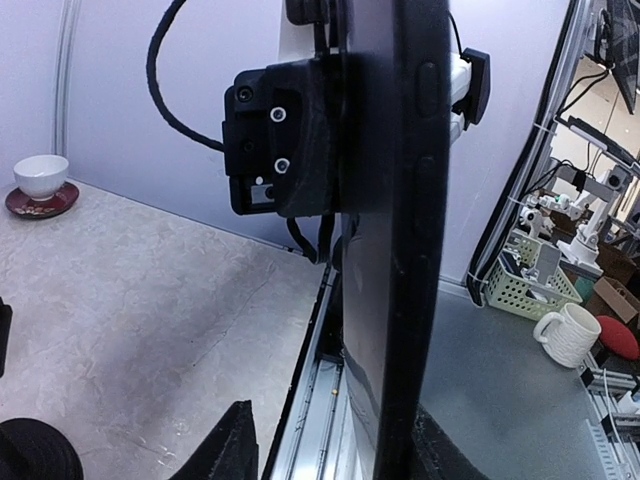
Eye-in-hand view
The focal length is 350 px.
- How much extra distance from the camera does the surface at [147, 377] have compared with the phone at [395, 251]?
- 0.275 m
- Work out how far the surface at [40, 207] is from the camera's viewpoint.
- 0.515 m
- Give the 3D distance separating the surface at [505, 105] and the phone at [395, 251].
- 0.627 m
